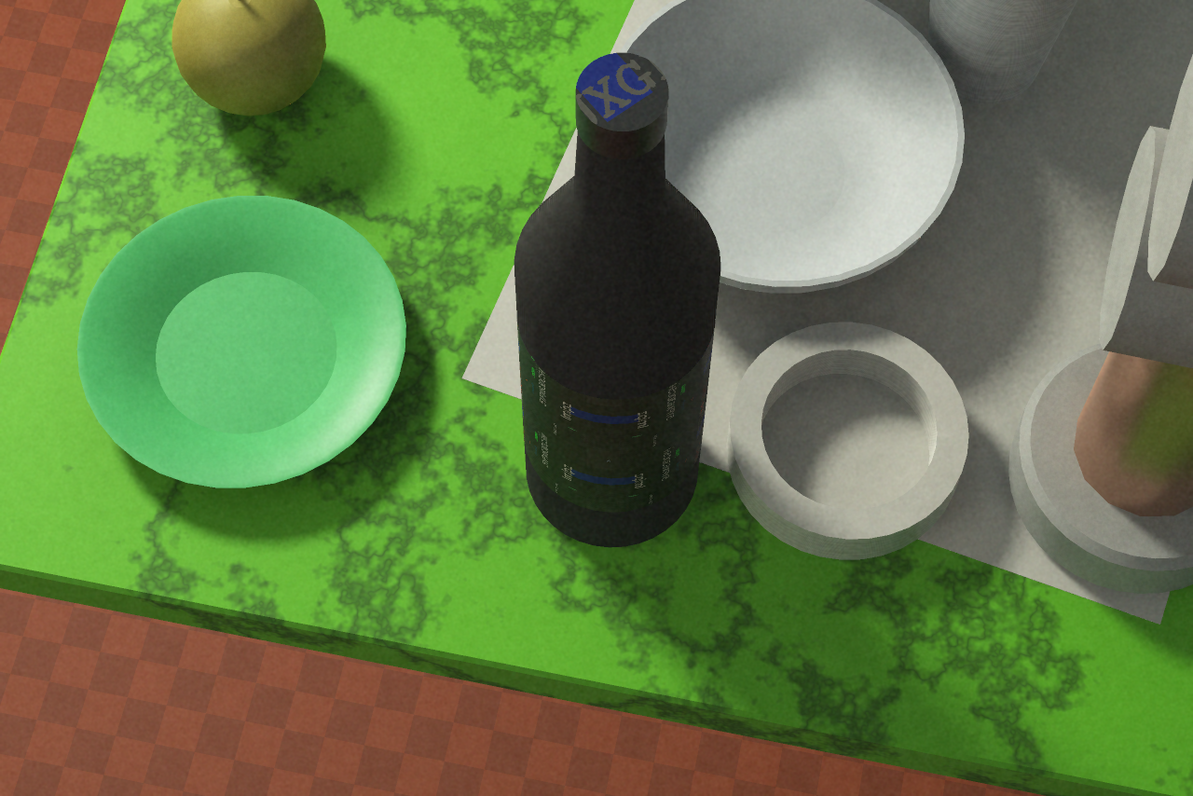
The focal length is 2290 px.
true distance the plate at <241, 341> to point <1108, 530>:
389 millimetres
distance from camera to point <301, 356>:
1026 millimetres
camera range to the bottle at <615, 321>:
813 millimetres
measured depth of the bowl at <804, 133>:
1077 millimetres
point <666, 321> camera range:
819 millimetres
